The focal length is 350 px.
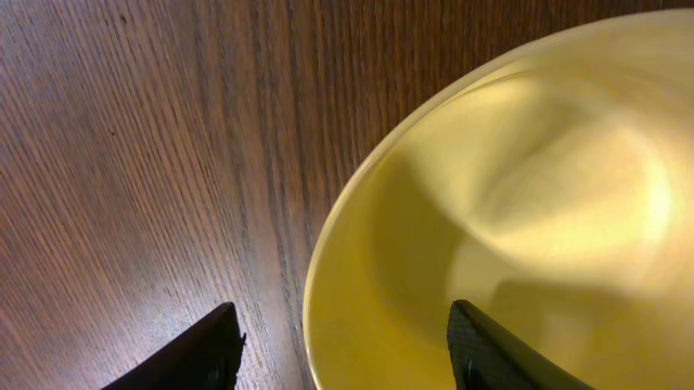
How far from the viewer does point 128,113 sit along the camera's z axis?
0.350 ft

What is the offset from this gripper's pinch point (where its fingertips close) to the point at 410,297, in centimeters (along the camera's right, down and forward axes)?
(2.2, 0.1, 2.5)

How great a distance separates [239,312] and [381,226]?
0.212 feet

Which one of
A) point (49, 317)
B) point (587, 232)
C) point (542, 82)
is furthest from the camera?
point (49, 317)

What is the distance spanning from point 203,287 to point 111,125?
0.062 meters

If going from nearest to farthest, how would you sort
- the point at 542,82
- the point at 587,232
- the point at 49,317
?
the point at 542,82, the point at 587,232, the point at 49,317

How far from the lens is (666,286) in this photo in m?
0.113

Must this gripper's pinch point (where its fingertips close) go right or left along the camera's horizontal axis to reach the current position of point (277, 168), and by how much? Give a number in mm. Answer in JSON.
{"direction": "left", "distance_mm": 22}

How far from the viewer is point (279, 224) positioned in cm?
11.8

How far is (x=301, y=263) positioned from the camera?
0.123m

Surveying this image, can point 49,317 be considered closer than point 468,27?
No

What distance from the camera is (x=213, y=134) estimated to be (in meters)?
0.108

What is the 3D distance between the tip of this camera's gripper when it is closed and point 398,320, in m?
0.031

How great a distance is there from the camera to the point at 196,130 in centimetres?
10.8

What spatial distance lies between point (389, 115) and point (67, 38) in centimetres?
9.5

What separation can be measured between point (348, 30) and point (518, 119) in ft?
0.177

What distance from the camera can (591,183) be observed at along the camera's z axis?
10.8 centimetres

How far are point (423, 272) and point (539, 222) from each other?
0.133 feet

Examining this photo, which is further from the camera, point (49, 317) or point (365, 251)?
point (49, 317)

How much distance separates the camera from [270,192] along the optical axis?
0.375 ft

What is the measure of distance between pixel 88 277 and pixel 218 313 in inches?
3.04

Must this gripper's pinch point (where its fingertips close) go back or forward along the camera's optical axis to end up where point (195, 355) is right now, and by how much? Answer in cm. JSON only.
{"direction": "back", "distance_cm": 2.7}

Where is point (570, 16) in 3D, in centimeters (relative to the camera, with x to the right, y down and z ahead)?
(6.0, -4.9, 9.4)

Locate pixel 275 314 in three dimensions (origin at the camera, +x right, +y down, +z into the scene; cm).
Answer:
(-2.7, 4.4, 13.1)

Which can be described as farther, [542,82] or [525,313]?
[525,313]

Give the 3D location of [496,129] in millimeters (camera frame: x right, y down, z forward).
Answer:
(42, -19, 101)

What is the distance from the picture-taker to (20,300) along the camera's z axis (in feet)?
0.431
